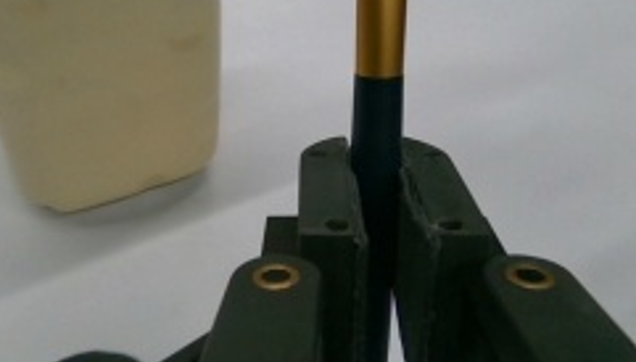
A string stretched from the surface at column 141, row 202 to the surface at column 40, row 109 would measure 2.6 in.
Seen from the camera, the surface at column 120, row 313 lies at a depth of 8.0 in.
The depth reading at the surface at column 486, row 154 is 11.3 in.
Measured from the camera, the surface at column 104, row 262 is 8.5 in away.
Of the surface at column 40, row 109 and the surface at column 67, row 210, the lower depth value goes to the surface at column 40, row 109.
